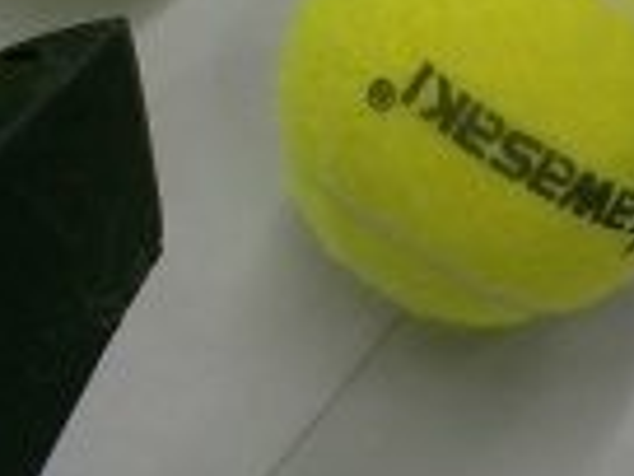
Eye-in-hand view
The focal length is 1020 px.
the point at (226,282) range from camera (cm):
17
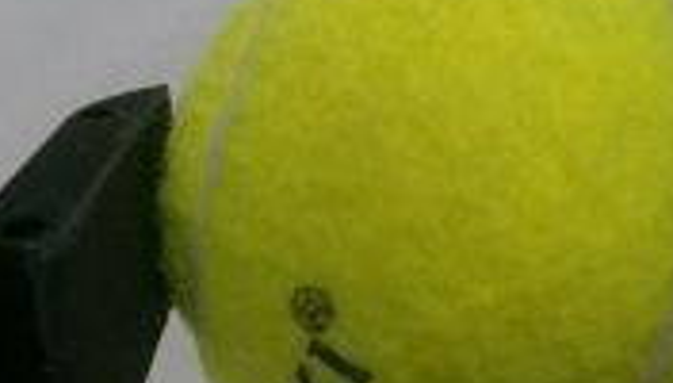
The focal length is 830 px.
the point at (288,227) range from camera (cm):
6
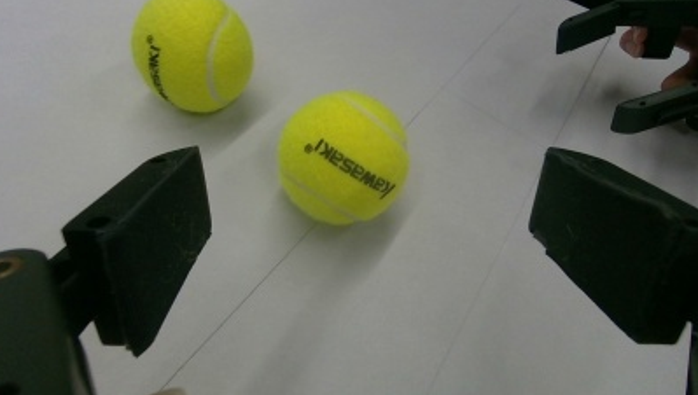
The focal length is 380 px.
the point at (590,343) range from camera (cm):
20
